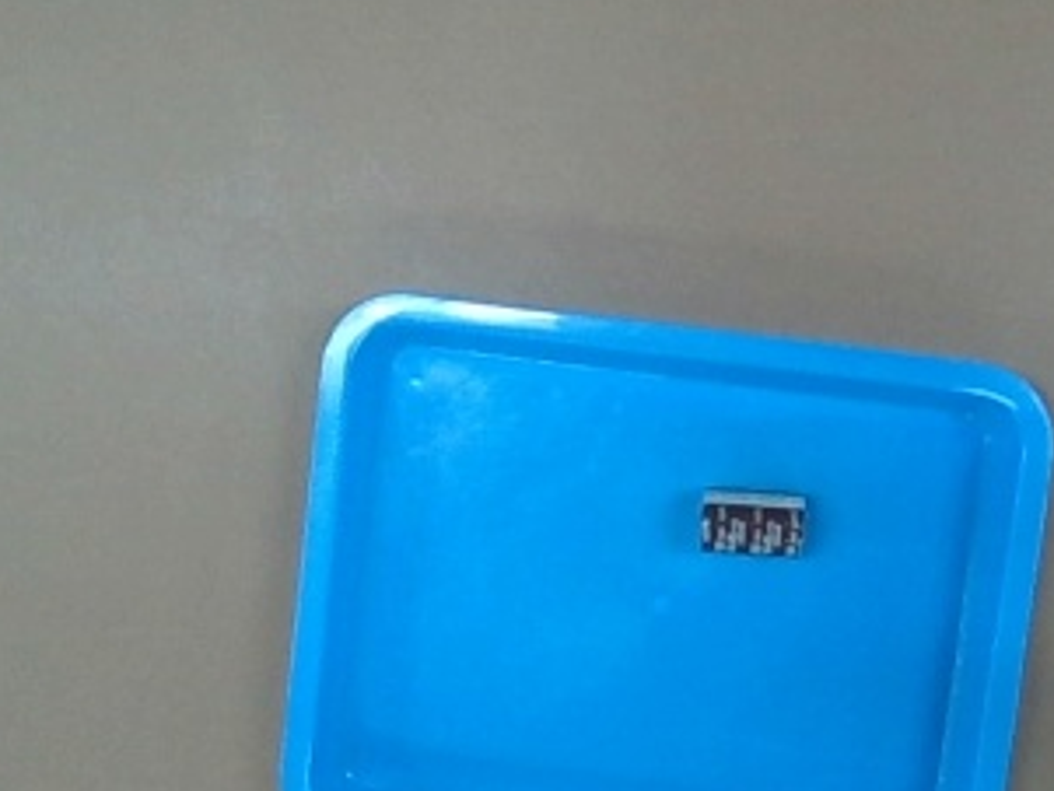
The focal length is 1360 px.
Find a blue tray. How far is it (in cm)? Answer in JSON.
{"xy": [551, 691], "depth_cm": 65.6}
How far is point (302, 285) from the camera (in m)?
0.65
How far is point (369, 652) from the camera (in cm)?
65.7
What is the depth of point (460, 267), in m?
0.65
